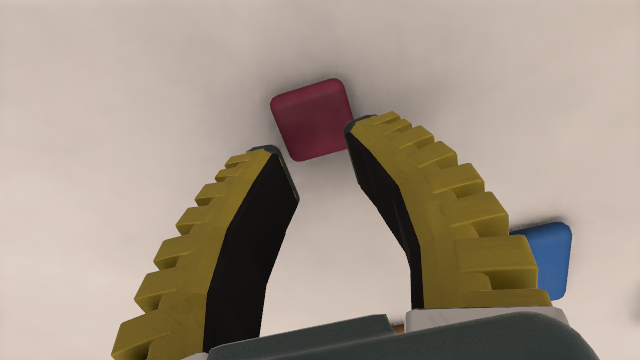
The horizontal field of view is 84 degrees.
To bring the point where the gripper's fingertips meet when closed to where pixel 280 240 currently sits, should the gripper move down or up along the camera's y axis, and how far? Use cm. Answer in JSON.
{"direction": "down", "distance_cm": 2.6}

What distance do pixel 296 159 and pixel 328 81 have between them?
3.9 cm

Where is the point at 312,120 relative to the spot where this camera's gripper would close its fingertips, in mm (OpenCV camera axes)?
(-3, -22, 17)

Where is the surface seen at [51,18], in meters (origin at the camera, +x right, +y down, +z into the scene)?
(-0.106, -0.064, 0.142)

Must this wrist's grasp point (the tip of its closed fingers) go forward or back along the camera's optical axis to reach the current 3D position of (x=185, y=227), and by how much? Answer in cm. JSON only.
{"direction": "back", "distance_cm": 3.3}

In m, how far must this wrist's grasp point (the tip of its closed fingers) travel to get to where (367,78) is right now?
0.048

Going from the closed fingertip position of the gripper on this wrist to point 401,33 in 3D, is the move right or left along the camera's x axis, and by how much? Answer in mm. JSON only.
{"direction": "right", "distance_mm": 33}

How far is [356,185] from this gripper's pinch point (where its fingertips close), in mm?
52

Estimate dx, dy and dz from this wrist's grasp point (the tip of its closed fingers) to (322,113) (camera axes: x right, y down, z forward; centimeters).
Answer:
(0.1, -2.4, 1.5)

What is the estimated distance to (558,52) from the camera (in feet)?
0.499

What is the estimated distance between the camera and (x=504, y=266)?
6.3 cm

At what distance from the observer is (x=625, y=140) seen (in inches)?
6.93

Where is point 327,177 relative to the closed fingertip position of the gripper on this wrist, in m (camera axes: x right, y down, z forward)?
(0.004, 0.003, 0.045)

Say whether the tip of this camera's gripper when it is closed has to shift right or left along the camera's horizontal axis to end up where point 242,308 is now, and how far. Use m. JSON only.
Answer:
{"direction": "left", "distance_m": 0.021}

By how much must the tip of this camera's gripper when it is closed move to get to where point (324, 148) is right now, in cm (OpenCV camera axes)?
(0.2, -1.0, 2.4)

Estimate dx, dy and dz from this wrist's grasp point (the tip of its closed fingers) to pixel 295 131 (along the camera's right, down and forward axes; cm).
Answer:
(-1.1, -1.7, 1.9)

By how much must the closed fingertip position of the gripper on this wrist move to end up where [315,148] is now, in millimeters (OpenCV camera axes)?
(-2, -10, 24)

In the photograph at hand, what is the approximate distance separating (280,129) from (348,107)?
3.2 centimetres

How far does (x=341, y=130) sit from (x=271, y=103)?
33mm

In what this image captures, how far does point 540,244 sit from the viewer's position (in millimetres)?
196
